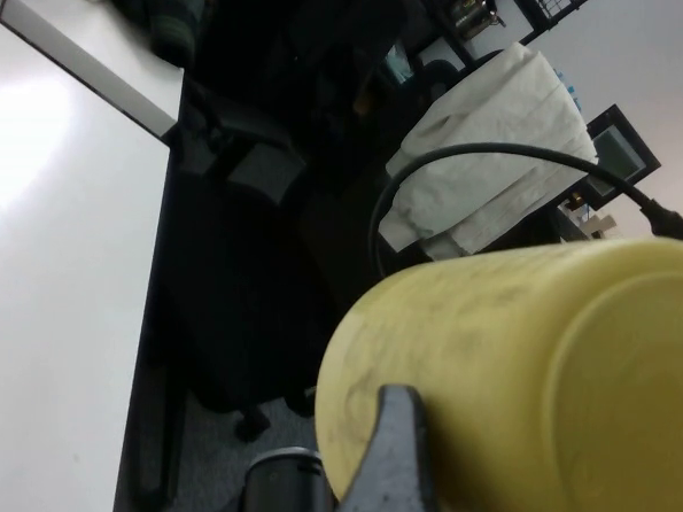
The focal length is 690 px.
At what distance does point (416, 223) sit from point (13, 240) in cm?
105.9

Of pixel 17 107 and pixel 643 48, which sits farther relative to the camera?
pixel 643 48

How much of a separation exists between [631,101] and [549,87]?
6.325ft

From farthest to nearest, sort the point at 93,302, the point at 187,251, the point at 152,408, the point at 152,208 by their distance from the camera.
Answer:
the point at 152,408 > the point at 187,251 > the point at 152,208 > the point at 93,302

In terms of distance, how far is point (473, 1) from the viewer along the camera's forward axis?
2.602 m

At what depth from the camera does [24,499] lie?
18.63 inches

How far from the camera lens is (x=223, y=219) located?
1317 mm

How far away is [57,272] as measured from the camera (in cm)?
61.1

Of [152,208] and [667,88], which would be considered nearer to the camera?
[152,208]

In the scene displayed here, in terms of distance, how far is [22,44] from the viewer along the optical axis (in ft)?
2.469

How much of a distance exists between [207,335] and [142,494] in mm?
420

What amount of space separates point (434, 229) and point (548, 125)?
0.323m

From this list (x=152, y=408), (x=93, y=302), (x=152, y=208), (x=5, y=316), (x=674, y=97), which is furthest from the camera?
(x=674, y=97)

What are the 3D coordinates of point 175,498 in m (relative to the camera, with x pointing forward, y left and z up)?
(1.375, 0.330, -0.483)

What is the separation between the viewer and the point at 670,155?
3.090m

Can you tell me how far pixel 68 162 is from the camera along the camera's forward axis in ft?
2.306

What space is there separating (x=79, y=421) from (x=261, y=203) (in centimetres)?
96.6

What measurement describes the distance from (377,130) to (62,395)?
3.967 ft

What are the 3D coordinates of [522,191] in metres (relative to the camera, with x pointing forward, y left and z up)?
(1.503, -0.396, 0.142)

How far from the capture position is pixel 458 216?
1.516 metres

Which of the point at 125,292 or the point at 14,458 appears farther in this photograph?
the point at 125,292

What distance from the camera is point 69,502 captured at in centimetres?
49.7

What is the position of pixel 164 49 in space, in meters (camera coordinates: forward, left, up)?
(0.945, 0.241, 0.281)
